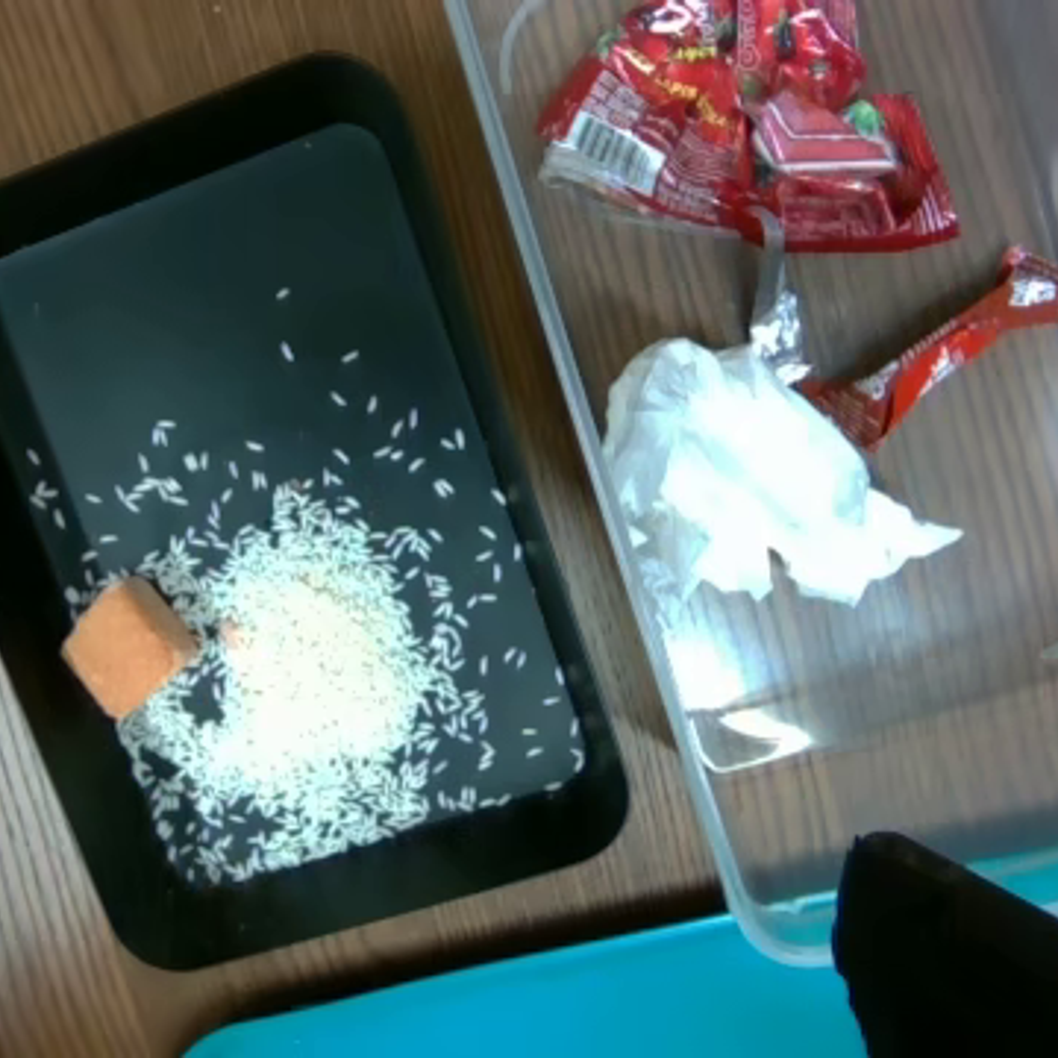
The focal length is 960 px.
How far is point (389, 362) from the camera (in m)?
0.33
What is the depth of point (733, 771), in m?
0.34
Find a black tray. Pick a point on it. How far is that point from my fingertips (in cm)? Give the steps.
Where the fingertips would meet: pixel (379, 869), depth ≈ 9.5 cm
Black tray: pixel (80, 318), depth ≈ 33.9 cm
Forward = object depth - fingertip depth = 33.9 - 9.5 = 24.4 cm
Right of the fingertips ≈ -10.9 cm
Down from the fingertips ≈ -11.0 cm
Straight-line distance = √(forward² + right² + down²) = √(24.4² + (-10.9)² + (-11.0)²) = 28.9 cm
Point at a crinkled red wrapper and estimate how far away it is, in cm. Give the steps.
Pixel: (656, 107)
Opposite edges: (539, 126), (921, 126)
Size in the image = 921 - 539 = 382 px
Real size ≈ 11.4 cm
Distance from the camera = focal length · real size / size in the image = 960 · 11.4 / 382 = 28.6 cm
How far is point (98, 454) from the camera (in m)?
0.34
